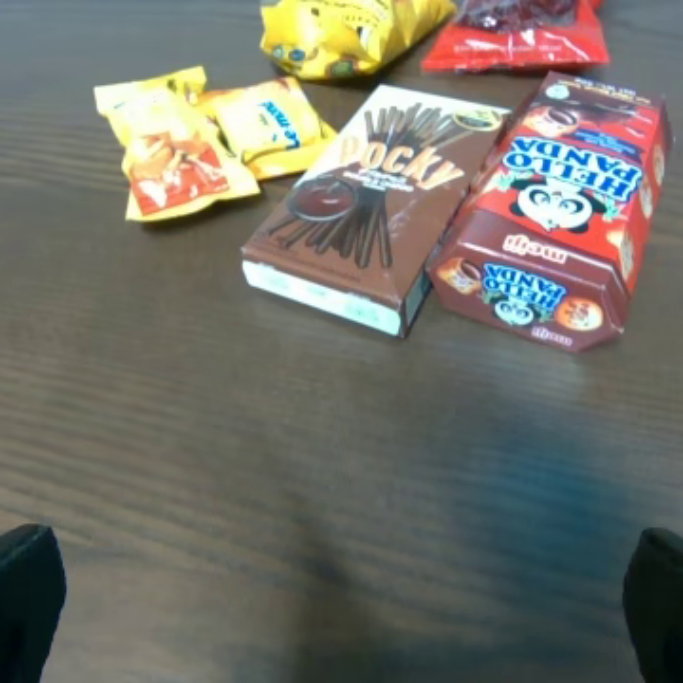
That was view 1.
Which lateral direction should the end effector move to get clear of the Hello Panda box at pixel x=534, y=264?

left

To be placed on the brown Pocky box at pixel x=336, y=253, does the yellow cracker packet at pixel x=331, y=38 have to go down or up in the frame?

down

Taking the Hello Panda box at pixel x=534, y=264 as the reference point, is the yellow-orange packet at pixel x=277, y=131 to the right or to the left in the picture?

left

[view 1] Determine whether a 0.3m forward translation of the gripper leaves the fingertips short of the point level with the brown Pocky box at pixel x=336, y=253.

No

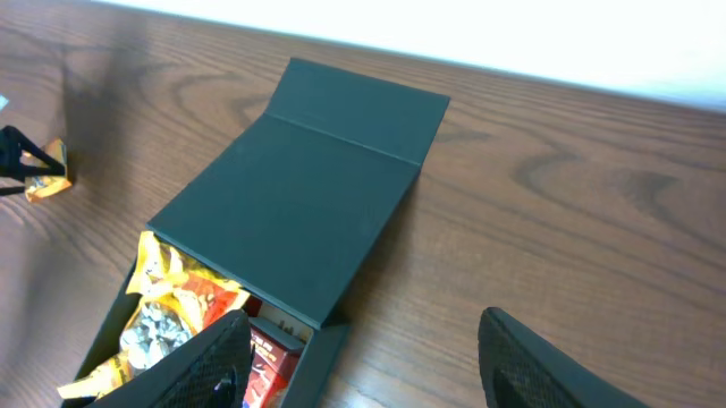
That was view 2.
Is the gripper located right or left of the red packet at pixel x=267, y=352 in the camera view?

right

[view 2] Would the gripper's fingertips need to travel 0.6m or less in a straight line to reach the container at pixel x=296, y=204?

Yes

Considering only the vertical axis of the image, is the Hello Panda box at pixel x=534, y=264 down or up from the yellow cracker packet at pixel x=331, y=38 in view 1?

down

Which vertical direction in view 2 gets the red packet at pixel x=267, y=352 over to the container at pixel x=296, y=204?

up

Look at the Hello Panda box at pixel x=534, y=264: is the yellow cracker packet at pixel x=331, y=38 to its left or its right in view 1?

left

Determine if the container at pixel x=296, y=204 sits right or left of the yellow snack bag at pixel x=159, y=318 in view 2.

right

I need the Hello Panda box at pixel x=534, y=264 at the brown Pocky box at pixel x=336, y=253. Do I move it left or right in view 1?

left

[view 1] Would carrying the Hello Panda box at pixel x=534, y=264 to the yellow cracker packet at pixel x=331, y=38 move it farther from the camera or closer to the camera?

farther

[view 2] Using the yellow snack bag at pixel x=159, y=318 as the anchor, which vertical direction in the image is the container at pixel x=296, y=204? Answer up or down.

up

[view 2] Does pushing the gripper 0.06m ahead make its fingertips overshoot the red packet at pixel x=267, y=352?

No

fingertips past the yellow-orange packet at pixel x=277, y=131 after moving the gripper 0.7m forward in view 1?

Yes

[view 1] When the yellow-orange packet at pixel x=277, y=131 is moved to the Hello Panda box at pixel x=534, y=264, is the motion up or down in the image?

down

